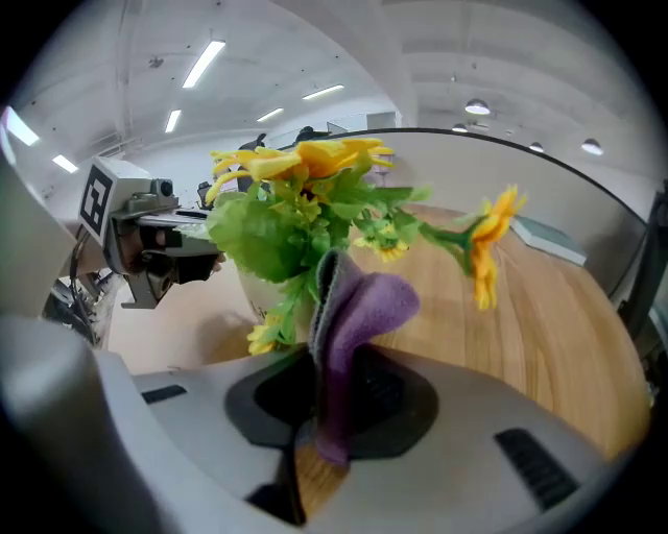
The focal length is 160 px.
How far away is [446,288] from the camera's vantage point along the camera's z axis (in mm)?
180

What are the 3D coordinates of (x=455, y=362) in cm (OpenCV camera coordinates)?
(10.9, 8.8, 10.6)

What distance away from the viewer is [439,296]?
17.1 cm

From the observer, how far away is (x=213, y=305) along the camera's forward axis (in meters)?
0.192

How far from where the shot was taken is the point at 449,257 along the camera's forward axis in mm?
234

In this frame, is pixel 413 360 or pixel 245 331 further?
pixel 245 331

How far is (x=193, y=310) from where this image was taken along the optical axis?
184 millimetres

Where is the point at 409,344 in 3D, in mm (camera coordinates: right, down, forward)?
(71, 75, 130)

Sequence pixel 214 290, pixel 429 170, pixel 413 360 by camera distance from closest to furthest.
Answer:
pixel 413 360, pixel 214 290, pixel 429 170

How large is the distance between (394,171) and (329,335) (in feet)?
1.849

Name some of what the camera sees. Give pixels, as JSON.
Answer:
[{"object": "white pot", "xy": [245, 288]}, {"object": "purple cloth", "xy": [350, 312]}]

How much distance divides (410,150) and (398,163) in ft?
0.189

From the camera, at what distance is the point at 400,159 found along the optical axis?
0.435 metres

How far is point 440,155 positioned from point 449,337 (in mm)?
518

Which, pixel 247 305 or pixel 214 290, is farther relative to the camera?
pixel 214 290

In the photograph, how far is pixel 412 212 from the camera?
42.5 cm

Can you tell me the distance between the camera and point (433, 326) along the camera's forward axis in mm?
140

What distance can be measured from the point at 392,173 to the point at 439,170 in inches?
6.06
